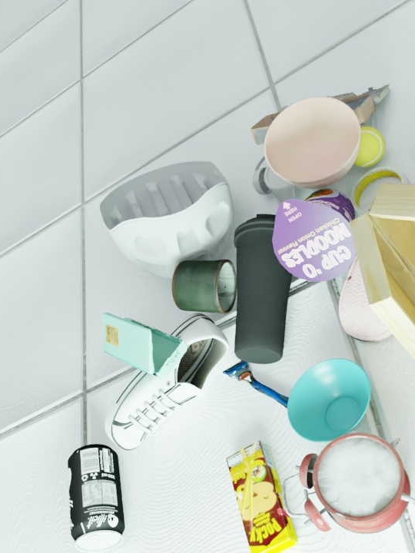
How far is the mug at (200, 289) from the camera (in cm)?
113.2
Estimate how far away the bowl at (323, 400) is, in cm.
94.1
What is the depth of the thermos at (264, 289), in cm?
109.2
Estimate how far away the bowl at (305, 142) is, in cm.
111.3
